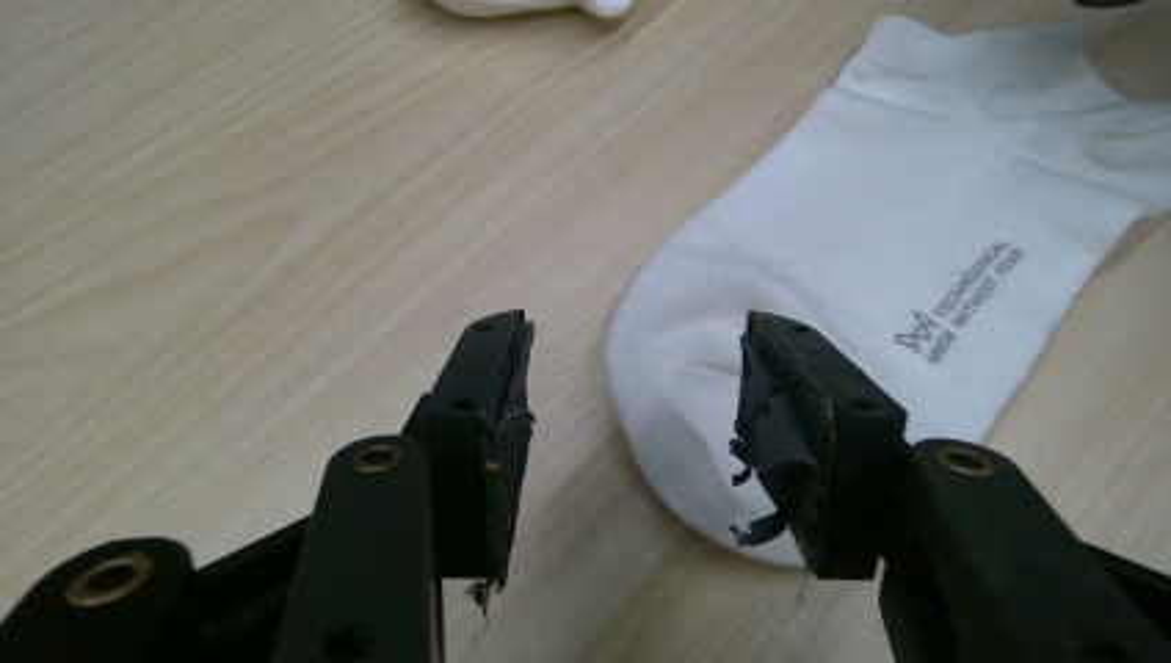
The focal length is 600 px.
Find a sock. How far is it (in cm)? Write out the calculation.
Location: (915, 227)
Opposite edges: (766, 155), (1011, 394)
Size in the image = √((1011 − 766)² + (394 − 155)²) = 342 px
Physical size ≈ 8.3 cm
Distance from the camera = focal length × physical size ÷ size in the image = 600 × 8.3 ÷ 342 = 14.6 cm
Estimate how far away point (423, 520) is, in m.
0.061
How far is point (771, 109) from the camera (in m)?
0.180
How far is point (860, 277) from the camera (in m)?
0.145
